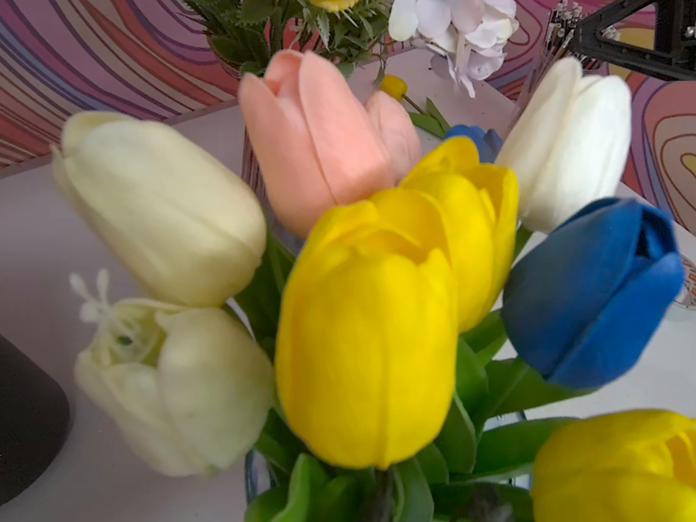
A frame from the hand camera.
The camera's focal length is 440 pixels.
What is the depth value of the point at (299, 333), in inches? 2.6in.
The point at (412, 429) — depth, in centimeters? 7.1cm.
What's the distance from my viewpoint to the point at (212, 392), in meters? 0.093m.
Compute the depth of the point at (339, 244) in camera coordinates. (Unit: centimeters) 6.5cm.
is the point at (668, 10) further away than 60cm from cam No.
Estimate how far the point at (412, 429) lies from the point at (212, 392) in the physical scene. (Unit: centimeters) 4.3cm.
